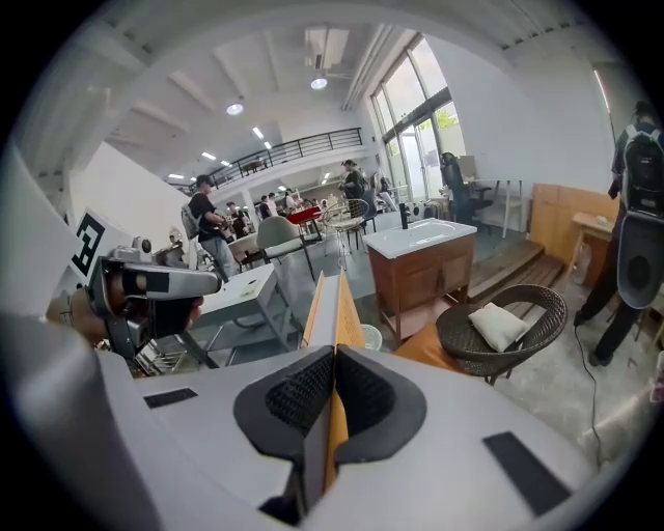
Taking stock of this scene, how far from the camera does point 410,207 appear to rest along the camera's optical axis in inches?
119.47

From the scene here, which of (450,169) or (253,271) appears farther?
(450,169)

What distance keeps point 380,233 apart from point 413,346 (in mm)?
779

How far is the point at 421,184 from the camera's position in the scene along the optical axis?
153.17 inches

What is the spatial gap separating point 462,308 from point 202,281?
3.564ft

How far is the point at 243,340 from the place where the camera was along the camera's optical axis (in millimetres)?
965

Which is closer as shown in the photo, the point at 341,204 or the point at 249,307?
the point at 249,307

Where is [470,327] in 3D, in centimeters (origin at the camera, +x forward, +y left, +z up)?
(68.0, -68.9, -29.6)

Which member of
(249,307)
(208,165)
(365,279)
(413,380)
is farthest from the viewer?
(208,165)

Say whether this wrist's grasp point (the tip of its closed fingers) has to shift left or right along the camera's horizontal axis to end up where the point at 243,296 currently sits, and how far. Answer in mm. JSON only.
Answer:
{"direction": "left", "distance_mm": 518}

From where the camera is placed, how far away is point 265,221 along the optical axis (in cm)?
137.3

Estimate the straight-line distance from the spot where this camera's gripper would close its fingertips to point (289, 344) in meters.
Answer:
1.286

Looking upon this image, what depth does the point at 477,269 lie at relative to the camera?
4.359 feet

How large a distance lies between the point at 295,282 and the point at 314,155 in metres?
5.313

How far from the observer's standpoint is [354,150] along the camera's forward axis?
508.3cm

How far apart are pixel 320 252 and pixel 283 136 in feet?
16.589

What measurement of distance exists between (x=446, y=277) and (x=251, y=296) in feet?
3.761

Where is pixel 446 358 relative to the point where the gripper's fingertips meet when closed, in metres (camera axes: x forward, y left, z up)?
(0.391, -0.411, -0.279)

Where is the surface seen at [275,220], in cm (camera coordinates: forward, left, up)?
(139.5, 61.8, 48.5)

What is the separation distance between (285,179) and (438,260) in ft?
19.369

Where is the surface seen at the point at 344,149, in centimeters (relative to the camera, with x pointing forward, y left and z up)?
(502.2, -14.9, 451.8)

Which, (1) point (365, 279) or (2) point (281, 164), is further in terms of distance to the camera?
(2) point (281, 164)

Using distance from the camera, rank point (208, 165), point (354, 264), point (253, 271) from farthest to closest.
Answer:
point (208, 165)
point (354, 264)
point (253, 271)

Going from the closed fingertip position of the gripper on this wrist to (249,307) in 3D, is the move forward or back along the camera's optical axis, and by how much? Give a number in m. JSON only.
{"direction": "forward", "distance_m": 0.642}

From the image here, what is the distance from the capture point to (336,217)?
7.003 feet

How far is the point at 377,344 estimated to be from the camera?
94.8 centimetres

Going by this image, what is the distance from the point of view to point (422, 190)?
395.9 cm
